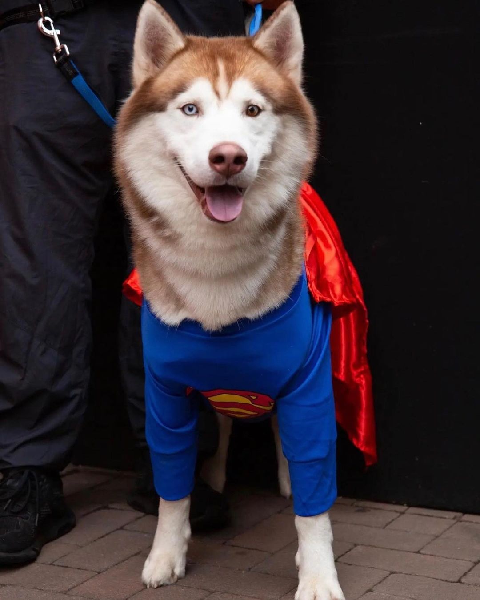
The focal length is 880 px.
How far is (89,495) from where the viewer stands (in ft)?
11.5

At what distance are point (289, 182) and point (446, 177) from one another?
0.86 metres

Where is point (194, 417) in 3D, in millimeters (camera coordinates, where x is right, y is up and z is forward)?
(-143, -364, 2734)

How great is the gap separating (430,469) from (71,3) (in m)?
2.06

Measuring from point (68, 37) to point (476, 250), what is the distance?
1.56 meters

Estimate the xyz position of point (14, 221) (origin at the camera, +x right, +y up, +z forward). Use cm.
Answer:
(-76, 27, 298)

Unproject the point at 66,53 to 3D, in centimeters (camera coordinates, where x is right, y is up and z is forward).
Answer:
(-56, 79, 283)

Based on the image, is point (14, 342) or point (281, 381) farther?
point (14, 342)

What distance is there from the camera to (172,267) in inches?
99.7

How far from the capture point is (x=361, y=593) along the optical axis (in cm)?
257

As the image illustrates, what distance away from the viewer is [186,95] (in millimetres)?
2361

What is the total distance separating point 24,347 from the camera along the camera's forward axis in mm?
3002

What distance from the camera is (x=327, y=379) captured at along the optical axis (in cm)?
258

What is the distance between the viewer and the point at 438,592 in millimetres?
2547

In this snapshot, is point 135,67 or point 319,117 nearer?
point 135,67

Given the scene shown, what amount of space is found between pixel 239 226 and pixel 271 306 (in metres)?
0.26

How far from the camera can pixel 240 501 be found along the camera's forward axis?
11.2 feet

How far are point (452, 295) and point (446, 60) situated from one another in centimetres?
81

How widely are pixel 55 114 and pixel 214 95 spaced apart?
78 cm

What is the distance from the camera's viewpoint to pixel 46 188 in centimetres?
296
